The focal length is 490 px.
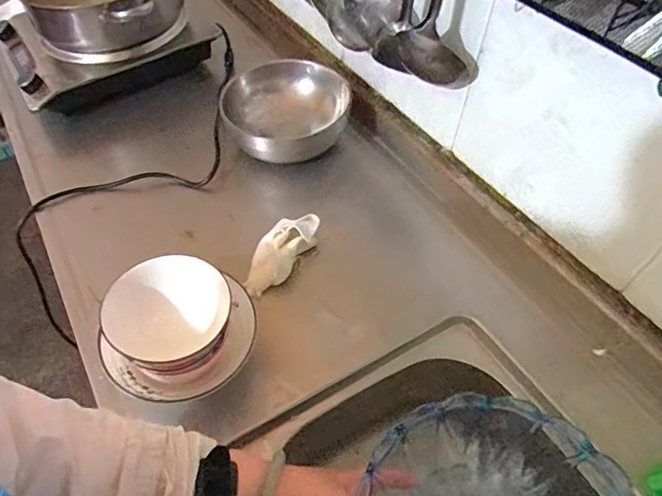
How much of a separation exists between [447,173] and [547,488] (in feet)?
1.435

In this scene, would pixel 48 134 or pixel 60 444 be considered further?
pixel 48 134

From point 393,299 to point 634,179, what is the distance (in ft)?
0.976

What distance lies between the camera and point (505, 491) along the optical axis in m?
0.507

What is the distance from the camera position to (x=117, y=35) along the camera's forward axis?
2.762ft

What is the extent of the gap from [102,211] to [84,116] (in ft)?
0.833

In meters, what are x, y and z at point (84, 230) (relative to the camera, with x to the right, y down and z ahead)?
(-0.405, -0.029, 0.771)

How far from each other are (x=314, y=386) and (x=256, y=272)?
17.8 cm

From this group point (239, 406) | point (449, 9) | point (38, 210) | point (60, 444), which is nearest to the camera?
point (60, 444)

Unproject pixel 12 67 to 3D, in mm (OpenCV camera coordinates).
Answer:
(-589, -335, 861)

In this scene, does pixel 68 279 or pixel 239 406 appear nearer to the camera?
pixel 239 406

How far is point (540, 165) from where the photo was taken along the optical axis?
25.16 inches

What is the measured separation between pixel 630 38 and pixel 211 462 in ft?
1.596

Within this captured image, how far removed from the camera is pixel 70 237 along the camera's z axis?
2.524 ft

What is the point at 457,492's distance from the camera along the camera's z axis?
52.7 cm

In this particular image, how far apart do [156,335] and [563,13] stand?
0.504 metres

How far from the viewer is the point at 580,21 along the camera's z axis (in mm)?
447

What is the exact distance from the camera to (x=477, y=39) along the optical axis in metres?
0.640

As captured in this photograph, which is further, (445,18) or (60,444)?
(445,18)

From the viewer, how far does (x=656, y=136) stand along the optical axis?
1.673ft

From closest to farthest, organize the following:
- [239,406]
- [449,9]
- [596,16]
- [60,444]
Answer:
[60,444] → [596,16] → [239,406] → [449,9]

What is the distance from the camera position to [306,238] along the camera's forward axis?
706 millimetres

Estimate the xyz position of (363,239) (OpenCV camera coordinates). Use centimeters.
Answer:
(4.6, -1.3, 74.1)
